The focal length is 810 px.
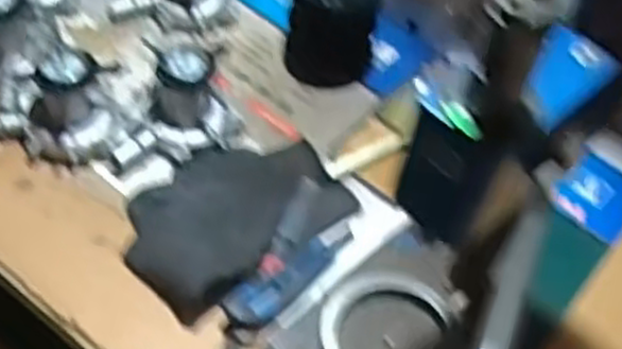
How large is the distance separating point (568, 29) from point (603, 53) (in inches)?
1.06

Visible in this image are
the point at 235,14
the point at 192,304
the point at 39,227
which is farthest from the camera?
the point at 235,14

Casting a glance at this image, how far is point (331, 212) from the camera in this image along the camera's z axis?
893mm

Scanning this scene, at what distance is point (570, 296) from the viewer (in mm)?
864

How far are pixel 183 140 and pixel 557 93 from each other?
0.498 metres

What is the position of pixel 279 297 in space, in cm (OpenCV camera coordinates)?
(-3.1, 12.2, 79.8)

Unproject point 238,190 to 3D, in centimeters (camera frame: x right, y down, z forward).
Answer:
(-8.0, 1.8, 89.4)

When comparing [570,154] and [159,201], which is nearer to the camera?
[570,154]

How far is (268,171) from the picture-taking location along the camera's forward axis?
2.989 feet

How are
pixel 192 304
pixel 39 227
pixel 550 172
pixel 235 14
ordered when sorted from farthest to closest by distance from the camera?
pixel 235 14, pixel 39 227, pixel 192 304, pixel 550 172

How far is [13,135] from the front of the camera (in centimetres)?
88.8

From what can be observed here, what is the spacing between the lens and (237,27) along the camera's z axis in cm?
104.8

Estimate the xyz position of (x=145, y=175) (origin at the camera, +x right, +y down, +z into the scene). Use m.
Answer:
(-0.181, 0.001, 0.891)

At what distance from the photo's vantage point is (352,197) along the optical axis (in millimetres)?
904

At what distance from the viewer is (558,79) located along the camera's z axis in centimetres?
51.3

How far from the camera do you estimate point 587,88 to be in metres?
0.510

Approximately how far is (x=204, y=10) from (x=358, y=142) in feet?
0.891

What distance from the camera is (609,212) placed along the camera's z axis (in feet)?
3.071

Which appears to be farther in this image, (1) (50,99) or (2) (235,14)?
(2) (235,14)

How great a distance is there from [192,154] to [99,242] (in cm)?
14.4

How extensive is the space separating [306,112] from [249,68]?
9.9cm

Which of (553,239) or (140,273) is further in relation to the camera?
(553,239)

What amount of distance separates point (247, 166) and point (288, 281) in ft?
0.518
